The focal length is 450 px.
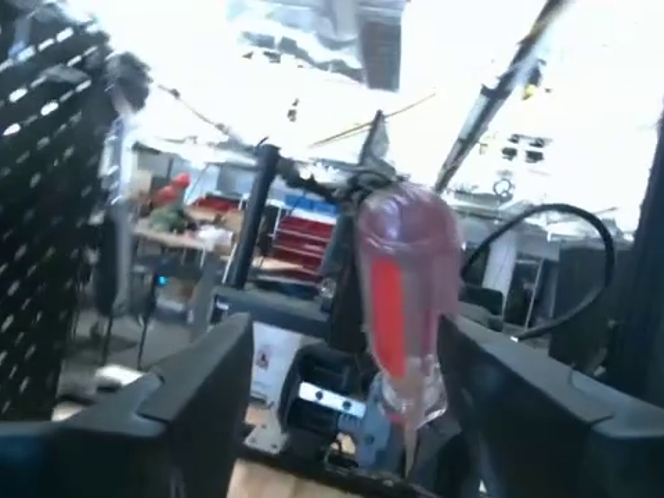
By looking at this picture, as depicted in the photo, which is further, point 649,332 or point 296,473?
point 296,473

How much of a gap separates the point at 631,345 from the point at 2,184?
25.74 inches

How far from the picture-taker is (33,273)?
311 millimetres

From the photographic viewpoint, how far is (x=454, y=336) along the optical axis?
9.9cm

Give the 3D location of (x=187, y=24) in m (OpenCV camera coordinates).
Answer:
(-1.234, -1.914, 3.744)

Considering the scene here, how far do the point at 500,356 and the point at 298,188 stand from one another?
4.077 ft

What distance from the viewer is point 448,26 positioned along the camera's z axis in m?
3.213

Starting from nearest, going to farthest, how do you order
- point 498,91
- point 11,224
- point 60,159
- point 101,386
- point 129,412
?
point 129,412
point 11,224
point 60,159
point 101,386
point 498,91

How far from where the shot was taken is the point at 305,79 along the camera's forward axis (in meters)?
4.310

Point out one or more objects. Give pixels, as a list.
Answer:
- handle (403, 311)

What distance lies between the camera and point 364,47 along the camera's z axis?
12.229 ft

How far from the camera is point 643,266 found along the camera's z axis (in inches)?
21.81

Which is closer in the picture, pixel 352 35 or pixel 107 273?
pixel 107 273

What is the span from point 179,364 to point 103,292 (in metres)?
0.264

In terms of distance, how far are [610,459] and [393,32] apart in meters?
3.820

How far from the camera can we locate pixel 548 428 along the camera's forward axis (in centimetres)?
6.8

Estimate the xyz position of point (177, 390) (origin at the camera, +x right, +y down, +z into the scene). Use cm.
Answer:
(-2.3, 2.1, 6.6)

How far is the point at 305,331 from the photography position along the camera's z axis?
1076 millimetres
